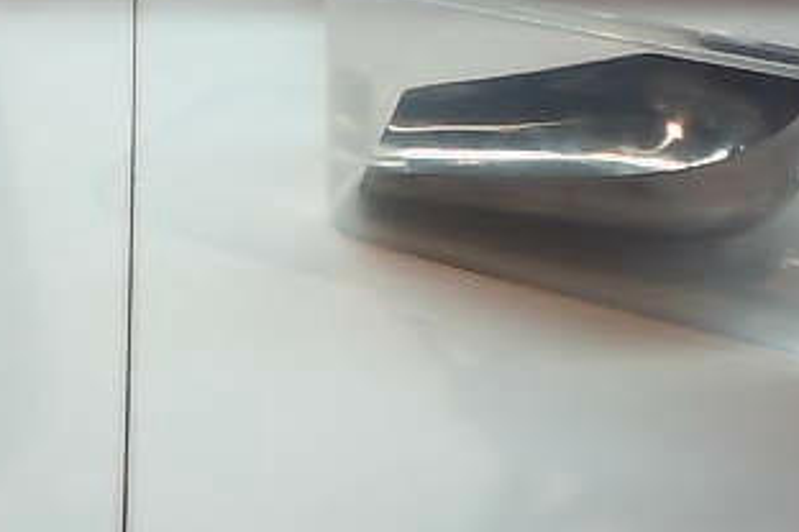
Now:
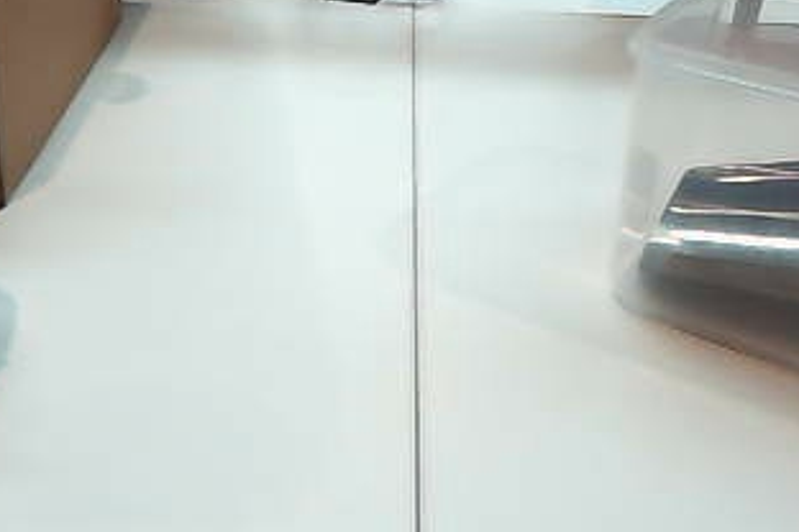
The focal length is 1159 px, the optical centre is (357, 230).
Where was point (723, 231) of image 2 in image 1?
[440, 147]
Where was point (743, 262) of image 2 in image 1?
[451, 178]
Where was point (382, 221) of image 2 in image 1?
[98, 169]
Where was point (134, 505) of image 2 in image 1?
out of view
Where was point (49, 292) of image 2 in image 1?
out of view
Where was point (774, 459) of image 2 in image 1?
[483, 366]
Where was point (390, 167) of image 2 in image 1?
[108, 113]
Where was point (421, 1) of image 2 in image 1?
out of view
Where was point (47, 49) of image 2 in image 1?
out of view
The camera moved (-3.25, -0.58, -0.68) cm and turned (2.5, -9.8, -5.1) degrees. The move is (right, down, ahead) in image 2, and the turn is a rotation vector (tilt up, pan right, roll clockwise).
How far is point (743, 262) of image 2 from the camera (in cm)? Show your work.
Match in image 1: (451, 178)
Lens distortion: small
Corrected for the turn = (451, 178) rotated by (-2.5, 9.8, 5.1) degrees = (657, 246)
Parallax in x = 657 − 743 = -86 px
Pixels from centre = 657 − 357 = 300 px
Depth = (focal length × move right − pixels from centre × move ahead) ÷ parallax = (1159 × (-3.25) − 300 × (-0.68)) ÷ (-86) = (-3766.75 − (-204)) ÷ (-86) = -3562.75 ÷ (-86) = 41.4 cm
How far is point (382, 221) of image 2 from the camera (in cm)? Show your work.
Match in image 1: (98, 169)
Lens distortion: small
Corrected for the turn = (98, 169) rotated by (-2.5, 9.8, 5.1) degrees = (304, 207)
Parallax in x = 304 − 382 = -78 px
Pixels from centre = 304 − 357 = -53 px
Depth = (focal length × move right − pixels from centre × move ahead) ÷ parallax = (1159 × (-3.25) − (-53) × (-0.68)) ÷ (-78) = (-3766.75 − 36.04) ÷ (-78) = -3802.79 ÷ (-78) = 48.8 cm
